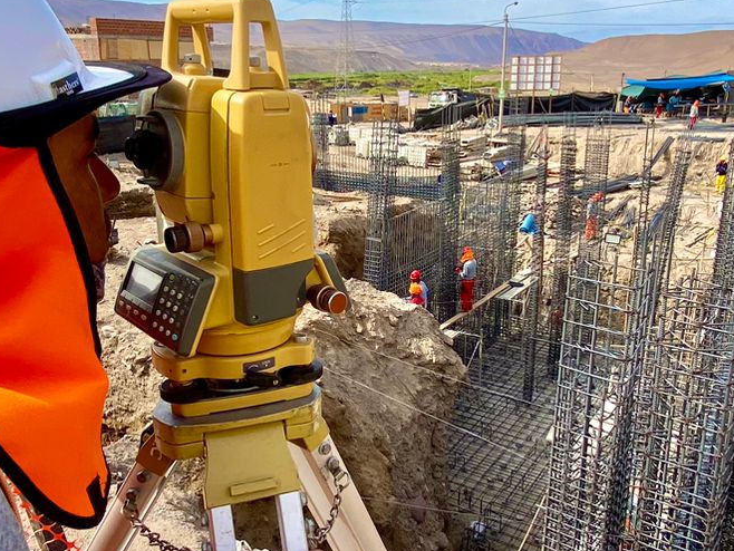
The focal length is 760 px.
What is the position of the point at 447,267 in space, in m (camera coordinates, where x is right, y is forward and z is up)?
(1.55, 14.38, 0.15)

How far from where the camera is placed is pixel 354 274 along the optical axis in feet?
39.4

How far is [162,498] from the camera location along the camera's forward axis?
4.74 metres

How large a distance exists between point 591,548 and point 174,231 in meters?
5.48

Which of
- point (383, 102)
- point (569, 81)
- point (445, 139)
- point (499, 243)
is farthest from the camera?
point (569, 81)

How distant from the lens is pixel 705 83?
3703 centimetres

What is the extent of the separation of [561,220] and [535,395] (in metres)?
3.94

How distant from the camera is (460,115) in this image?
3316 centimetres

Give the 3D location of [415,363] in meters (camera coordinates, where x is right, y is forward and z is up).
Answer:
(0.53, 8.16, -0.95)

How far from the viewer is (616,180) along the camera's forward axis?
682 inches

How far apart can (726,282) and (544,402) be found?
14.3 feet

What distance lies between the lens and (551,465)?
6803 millimetres

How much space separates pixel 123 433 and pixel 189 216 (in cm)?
508

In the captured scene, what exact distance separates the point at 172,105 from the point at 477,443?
942cm

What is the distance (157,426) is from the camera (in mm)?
1490

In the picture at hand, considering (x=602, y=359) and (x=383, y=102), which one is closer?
(x=602, y=359)

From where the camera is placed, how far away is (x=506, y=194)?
1448 centimetres

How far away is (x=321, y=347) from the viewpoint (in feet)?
23.9

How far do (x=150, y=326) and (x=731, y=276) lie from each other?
7.96 metres

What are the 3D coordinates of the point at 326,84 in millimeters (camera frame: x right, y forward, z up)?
(-2825, 54069, 13527)

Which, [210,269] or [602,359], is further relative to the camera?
[602,359]

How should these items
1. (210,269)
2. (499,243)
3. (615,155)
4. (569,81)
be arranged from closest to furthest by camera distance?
1. (210,269)
2. (499,243)
3. (615,155)
4. (569,81)

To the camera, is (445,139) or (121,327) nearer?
(121,327)
